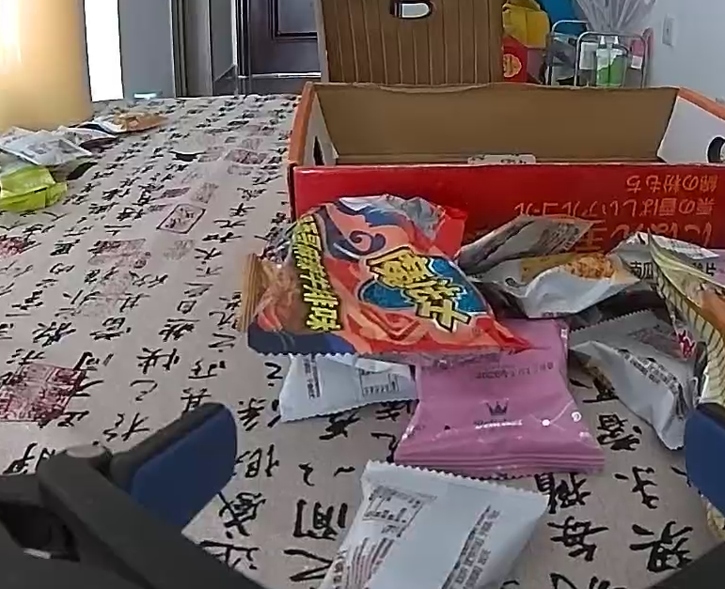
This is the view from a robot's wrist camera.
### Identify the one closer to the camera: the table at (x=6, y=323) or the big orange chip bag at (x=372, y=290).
big orange chip bag

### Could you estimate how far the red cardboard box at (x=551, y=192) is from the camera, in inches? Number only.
14.1

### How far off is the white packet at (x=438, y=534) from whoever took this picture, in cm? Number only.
19.5

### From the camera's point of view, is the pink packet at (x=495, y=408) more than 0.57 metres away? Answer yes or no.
no

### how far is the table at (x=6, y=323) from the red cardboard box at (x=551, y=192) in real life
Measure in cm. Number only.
30.5

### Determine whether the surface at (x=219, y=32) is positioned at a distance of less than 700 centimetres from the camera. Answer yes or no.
yes

